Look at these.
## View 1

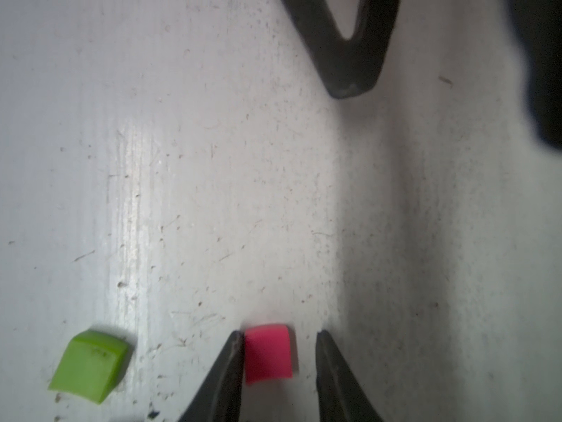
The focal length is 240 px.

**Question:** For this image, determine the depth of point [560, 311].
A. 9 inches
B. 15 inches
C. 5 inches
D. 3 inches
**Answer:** C

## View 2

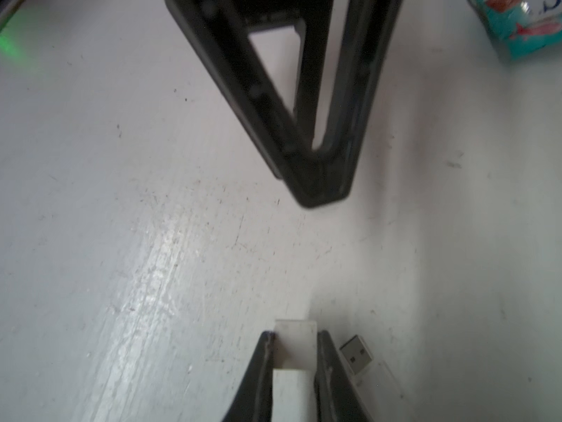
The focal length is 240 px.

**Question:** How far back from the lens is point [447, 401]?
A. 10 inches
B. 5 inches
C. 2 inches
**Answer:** B

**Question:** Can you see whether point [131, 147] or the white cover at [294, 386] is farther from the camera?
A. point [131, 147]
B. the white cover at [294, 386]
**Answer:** A

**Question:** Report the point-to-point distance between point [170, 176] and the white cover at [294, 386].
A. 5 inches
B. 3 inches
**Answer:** A

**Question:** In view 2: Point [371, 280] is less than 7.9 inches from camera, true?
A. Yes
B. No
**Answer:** A

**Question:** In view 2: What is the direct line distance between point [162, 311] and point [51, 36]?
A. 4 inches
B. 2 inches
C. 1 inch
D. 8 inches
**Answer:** D

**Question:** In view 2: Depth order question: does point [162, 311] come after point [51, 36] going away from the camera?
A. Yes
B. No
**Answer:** B

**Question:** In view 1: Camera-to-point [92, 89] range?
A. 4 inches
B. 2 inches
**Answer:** A

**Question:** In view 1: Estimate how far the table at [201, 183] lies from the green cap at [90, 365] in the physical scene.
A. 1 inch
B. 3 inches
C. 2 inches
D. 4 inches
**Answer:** B

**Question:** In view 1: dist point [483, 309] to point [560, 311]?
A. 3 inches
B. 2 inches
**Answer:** B

